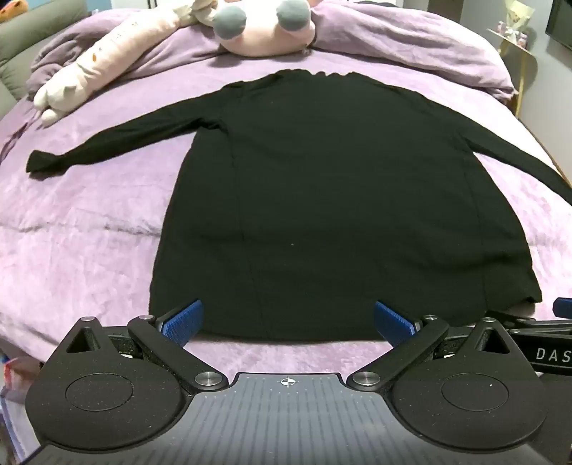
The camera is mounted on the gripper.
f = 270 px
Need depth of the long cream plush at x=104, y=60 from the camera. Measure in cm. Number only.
50
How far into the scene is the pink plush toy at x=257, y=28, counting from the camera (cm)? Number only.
56
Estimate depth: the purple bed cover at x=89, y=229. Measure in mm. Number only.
286
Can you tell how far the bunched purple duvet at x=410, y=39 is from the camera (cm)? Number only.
55
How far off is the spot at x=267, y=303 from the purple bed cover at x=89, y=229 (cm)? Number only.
26
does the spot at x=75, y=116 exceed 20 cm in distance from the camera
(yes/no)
yes
